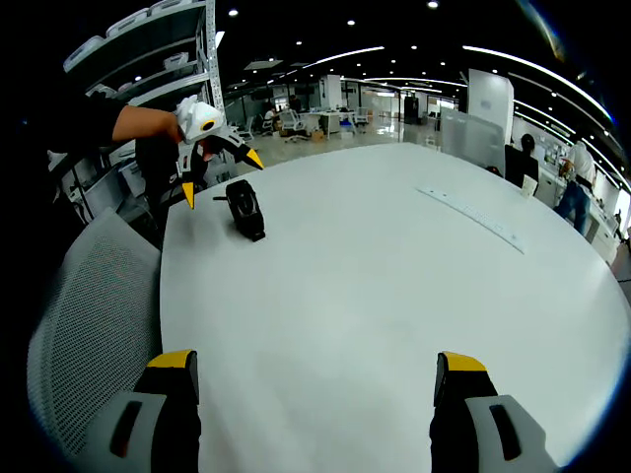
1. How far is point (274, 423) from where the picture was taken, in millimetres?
132 millimetres
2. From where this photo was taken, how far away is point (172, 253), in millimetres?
324 millimetres
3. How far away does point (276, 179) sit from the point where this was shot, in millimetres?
514 millimetres
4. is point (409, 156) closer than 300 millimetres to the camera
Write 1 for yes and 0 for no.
0
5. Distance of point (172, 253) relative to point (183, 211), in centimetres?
19.2 centimetres
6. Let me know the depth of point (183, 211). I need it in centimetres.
46.0 centimetres
